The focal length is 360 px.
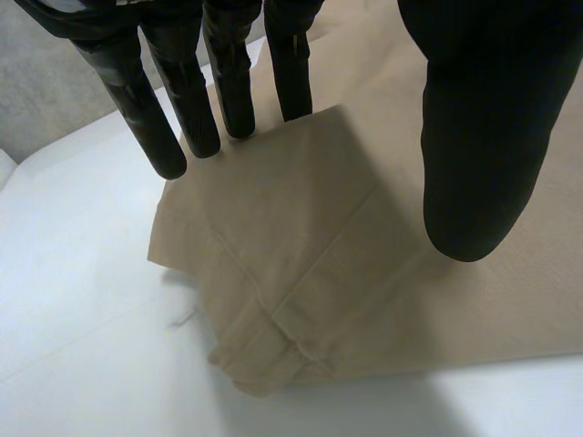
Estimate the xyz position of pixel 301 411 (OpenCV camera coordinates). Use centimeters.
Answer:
(0.4, 8.0, 14.9)

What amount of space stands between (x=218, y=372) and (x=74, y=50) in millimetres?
631

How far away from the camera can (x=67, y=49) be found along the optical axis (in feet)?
1.898

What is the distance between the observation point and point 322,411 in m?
0.147

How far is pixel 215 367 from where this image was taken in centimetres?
17.5

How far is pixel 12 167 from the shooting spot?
59.9 cm

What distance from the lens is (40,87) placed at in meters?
0.593

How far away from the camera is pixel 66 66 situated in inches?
23.19

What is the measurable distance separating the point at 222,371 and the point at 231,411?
2.0 centimetres

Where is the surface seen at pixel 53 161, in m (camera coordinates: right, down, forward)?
(-0.370, -0.093, 0.549)

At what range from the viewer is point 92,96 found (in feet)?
2.053

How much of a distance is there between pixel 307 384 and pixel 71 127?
674 mm

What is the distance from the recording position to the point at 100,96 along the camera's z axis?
629mm
